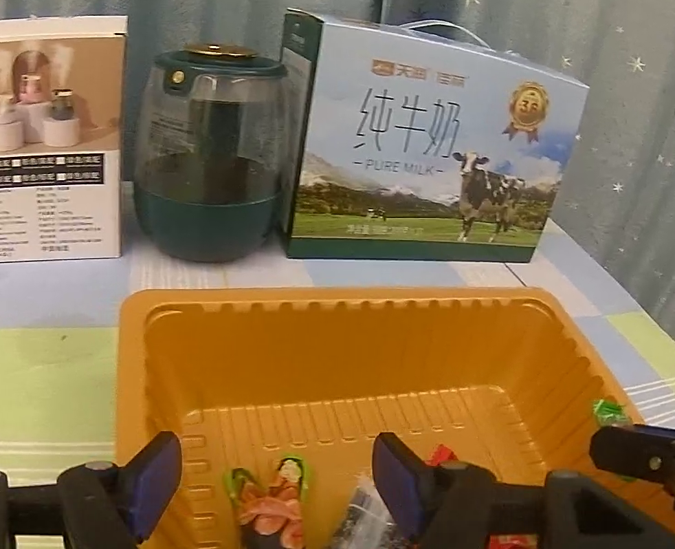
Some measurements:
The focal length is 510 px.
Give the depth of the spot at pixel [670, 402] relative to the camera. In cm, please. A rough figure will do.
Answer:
38
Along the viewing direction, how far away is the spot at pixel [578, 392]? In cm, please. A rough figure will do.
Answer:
28
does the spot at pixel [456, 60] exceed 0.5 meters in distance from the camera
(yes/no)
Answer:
no
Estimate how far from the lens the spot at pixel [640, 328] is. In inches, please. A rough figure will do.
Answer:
18
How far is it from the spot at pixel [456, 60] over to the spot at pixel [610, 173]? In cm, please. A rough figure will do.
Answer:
50
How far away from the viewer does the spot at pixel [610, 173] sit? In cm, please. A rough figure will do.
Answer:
75
